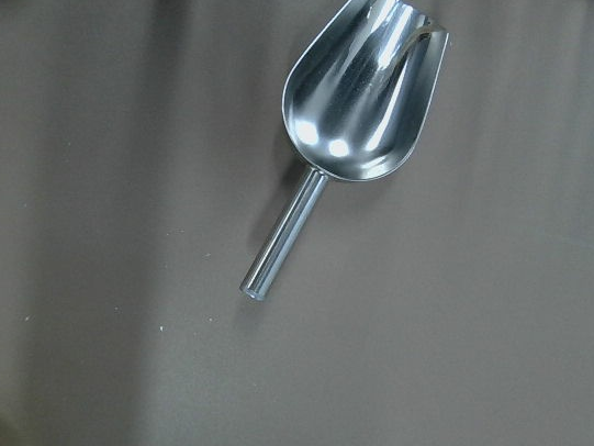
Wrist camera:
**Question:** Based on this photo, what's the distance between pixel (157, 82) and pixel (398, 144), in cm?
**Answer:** Around 17.7 cm.

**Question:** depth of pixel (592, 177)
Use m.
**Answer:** Around 0.407 m.

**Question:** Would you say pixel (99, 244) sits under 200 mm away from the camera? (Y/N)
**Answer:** N.

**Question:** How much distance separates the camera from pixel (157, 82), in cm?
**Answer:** Around 36.4 cm.

